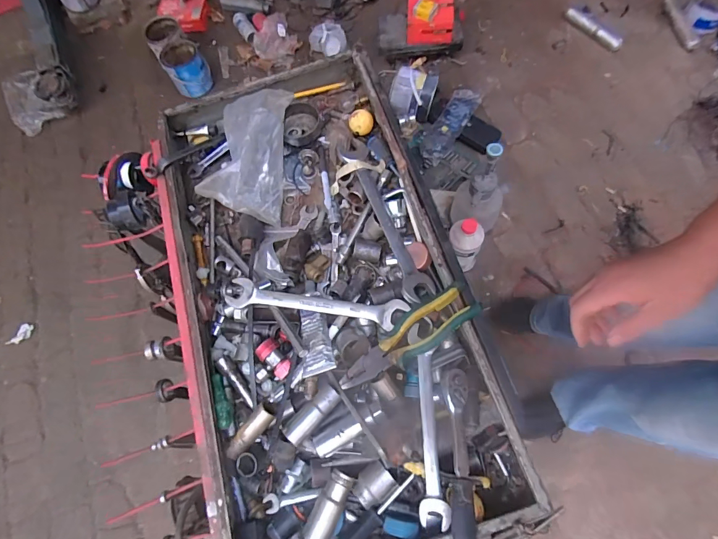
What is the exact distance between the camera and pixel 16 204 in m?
1.404

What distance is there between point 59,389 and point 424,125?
1.478m

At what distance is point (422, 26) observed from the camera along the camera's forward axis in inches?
54.05

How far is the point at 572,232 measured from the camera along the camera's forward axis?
4.116 feet

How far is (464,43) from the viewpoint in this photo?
5.112 feet

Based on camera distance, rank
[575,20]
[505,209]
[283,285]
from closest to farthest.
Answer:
[283,285], [505,209], [575,20]

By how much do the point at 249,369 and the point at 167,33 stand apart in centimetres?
152.4

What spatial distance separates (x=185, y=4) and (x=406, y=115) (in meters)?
1.065

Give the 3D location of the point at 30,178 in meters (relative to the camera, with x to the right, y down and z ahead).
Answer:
(-1.215, -0.337, 1.417)

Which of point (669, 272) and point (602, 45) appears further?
point (602, 45)

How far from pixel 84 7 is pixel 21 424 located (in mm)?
1517

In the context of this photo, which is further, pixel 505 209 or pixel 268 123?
pixel 505 209

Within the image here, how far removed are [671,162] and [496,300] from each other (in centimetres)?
82.4

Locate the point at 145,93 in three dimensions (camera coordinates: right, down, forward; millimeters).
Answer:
(-864, -714, 1551)

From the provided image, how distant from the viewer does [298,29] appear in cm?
153.4

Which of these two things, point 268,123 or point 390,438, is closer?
point 390,438

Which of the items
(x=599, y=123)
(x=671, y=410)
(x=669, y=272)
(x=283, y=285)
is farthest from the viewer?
(x=599, y=123)

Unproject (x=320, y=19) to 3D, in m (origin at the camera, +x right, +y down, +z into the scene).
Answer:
(-0.155, -1.006, 1.542)

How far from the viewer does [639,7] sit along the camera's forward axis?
5.299ft

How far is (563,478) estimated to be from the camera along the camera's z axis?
1.036 metres

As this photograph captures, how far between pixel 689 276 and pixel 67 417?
1.485 metres

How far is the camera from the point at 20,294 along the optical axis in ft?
4.221

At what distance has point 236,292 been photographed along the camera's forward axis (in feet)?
1.772
